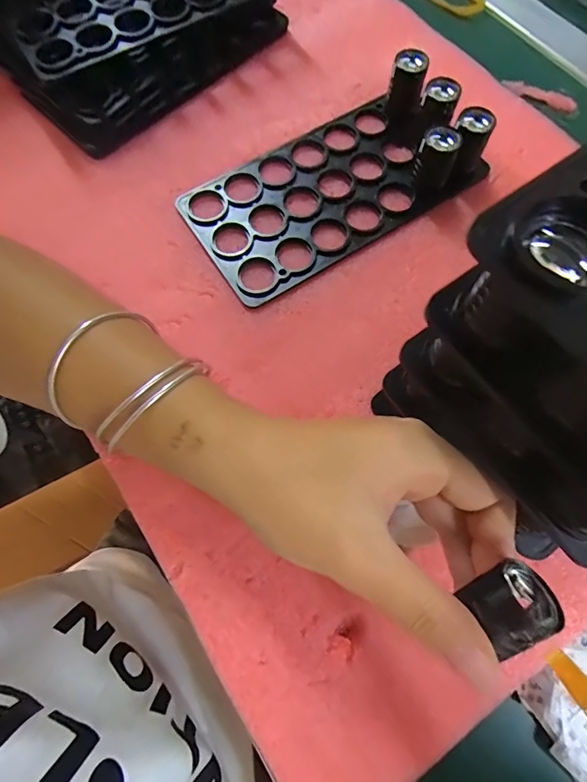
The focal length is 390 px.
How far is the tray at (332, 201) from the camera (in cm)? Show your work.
Edge pixels: (235, 294), (481, 158)
Actual span ≈ 18.8 cm
Span in the image = √((481 − 235)² + (294 − 158)²) = 281 px
Distance from the camera = focal length × actual span ÷ span in the image = 390 × 18.8 ÷ 281 = 26.1 cm
